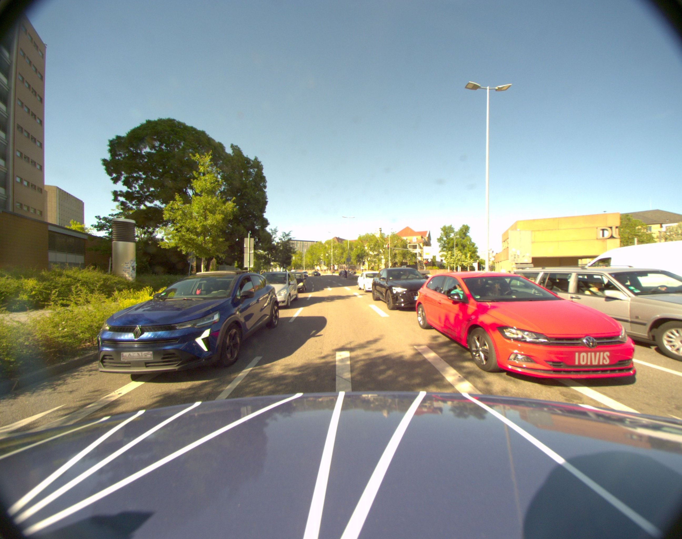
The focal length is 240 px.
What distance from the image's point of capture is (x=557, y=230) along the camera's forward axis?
28.6 meters

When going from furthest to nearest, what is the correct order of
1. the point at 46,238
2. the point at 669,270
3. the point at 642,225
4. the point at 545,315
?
1. the point at 642,225
2. the point at 46,238
3. the point at 669,270
4. the point at 545,315

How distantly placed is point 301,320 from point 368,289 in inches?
334

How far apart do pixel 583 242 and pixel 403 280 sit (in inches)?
1199

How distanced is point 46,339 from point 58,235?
77.1ft

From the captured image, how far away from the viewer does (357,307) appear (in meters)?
10.7

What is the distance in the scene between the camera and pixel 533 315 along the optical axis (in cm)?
347

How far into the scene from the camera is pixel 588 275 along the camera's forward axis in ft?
17.2

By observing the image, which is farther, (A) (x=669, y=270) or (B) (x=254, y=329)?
(A) (x=669, y=270)

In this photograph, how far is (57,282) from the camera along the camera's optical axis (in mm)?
9940

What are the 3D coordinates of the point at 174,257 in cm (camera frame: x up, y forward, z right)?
(212, 3486, -2444)

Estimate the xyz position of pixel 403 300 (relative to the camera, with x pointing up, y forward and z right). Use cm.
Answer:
(-99, 827, 211)

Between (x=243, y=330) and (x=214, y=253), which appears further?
(x=214, y=253)

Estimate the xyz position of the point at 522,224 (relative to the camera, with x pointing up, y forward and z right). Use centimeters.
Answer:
(604, 3006, 2266)

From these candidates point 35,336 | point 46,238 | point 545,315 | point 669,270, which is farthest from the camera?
point 46,238

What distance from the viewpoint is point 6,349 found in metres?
3.50

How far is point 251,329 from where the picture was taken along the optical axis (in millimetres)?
4933

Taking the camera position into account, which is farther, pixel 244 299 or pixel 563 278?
pixel 563 278

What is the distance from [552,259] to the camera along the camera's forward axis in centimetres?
3160

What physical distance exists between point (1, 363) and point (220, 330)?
3.03 metres

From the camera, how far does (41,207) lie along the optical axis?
3774 cm

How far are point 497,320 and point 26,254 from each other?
25996 millimetres

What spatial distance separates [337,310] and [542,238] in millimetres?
31723
